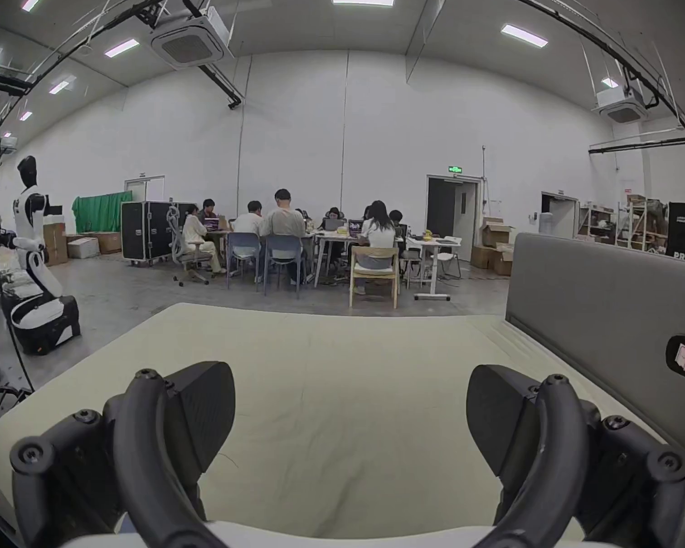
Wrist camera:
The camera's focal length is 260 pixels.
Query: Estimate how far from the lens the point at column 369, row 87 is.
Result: ~520.0 cm.
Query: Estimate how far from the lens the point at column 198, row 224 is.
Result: ~354.9 cm.
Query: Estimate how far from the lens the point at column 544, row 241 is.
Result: ~99.2 cm.
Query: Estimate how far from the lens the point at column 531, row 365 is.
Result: ~82.3 cm.
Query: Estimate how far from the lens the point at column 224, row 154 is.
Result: ~559.2 cm.
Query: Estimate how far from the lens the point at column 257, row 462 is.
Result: ~48.1 cm.
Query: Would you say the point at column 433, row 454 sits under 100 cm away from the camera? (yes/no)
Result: Yes.
